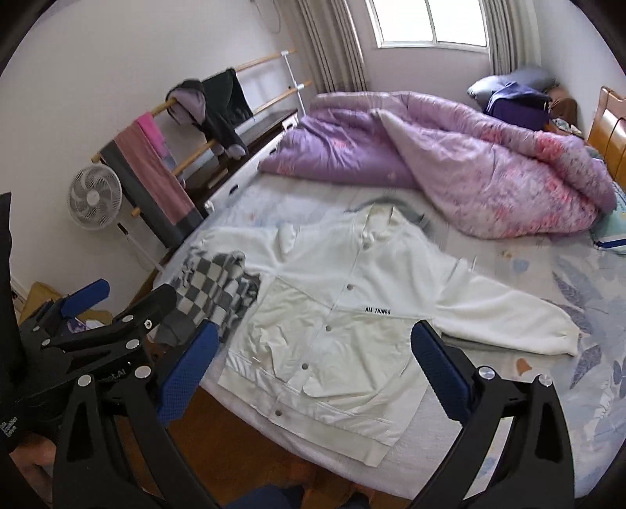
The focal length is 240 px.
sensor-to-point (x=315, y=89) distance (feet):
9.6
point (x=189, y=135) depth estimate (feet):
5.5
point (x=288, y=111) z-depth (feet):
7.6
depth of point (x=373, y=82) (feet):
8.3
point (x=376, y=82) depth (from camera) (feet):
8.2
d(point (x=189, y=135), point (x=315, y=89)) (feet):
7.1
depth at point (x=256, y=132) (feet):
6.9
